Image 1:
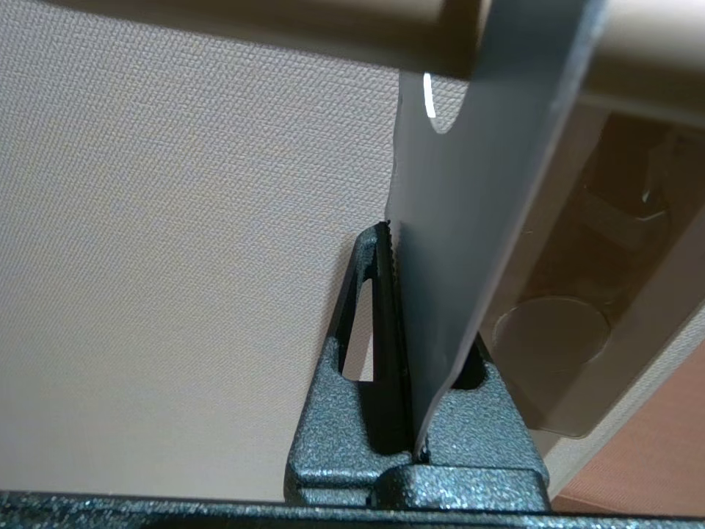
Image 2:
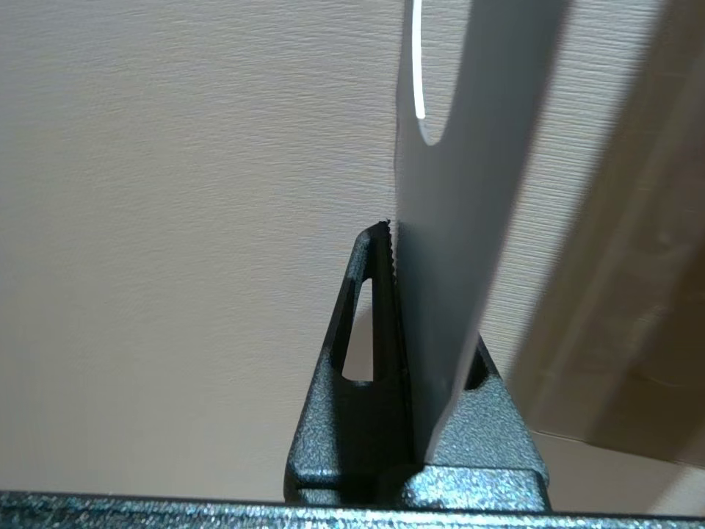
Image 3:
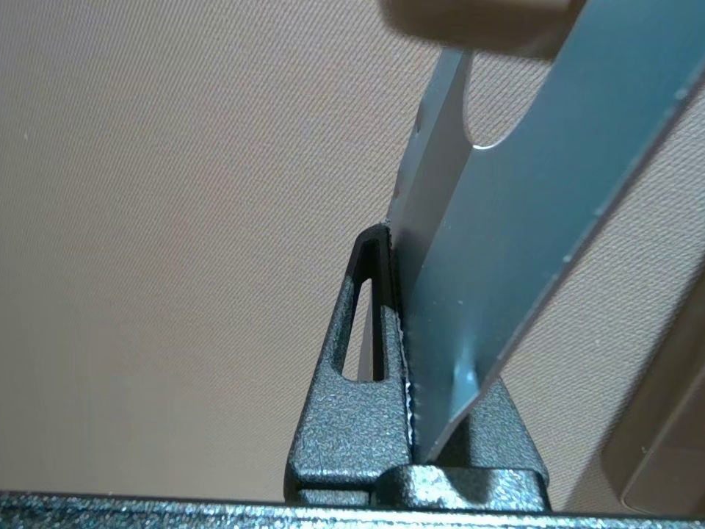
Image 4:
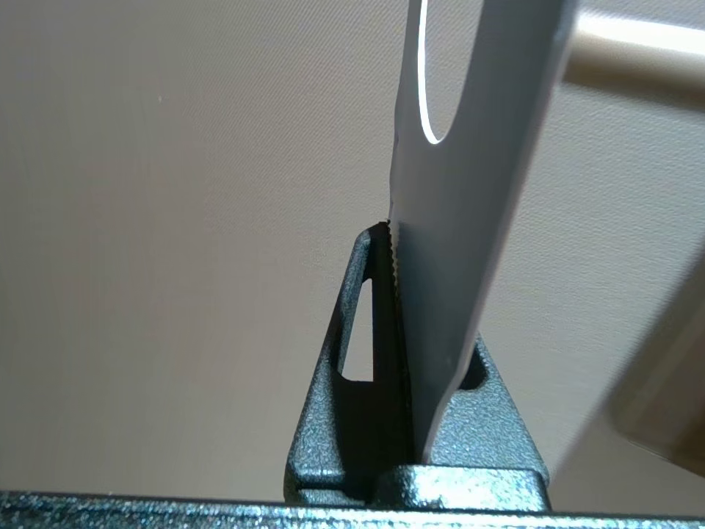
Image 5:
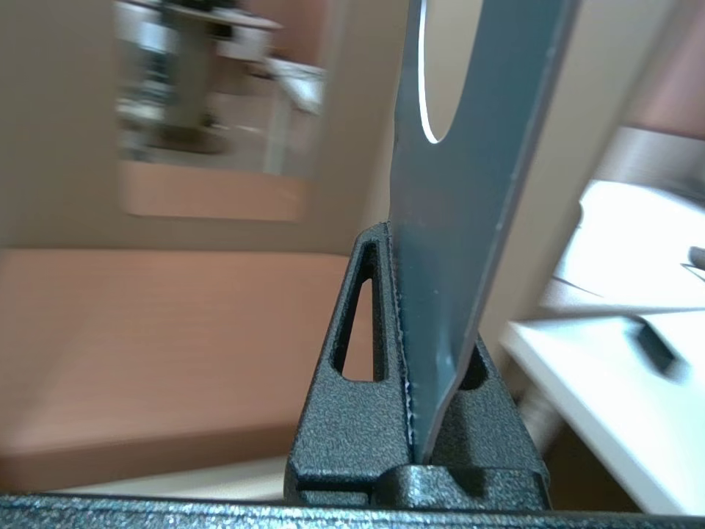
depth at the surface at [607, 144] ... 0.52 m.
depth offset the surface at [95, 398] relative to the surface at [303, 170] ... -0.37 m.
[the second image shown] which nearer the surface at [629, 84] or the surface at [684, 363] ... The surface at [629, 84].
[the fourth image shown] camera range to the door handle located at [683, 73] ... 0.16 m.
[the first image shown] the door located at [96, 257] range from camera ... 0.19 m.
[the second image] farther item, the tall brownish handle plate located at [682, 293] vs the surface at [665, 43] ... The tall brownish handle plate located at [682, 293].
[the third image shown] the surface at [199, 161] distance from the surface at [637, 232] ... 0.16 m.
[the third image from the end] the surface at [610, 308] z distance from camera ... 0.16 m.
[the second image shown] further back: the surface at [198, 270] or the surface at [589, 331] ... The surface at [198, 270].
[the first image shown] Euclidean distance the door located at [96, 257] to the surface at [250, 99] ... 0.10 m.
